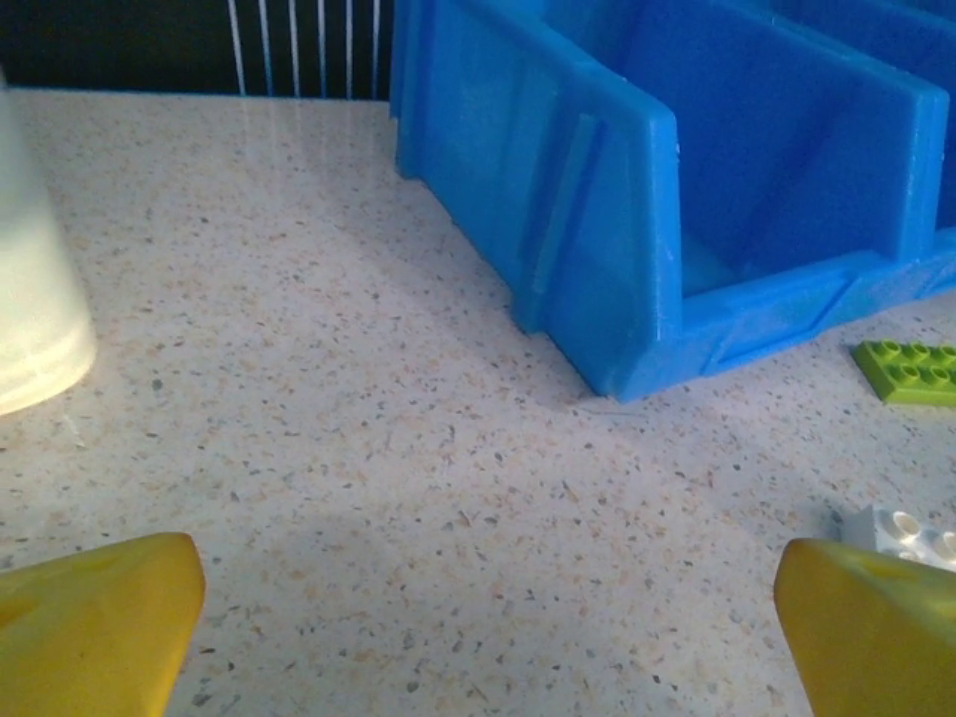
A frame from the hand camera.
the blue bin located at [672, 262] ahead of fingertips along the approach axis: 108mm
shift to point the gripper at the blue bin located at [672, 262]: Right 57mm, up 17mm
finger-to-green lego gap: 259mm
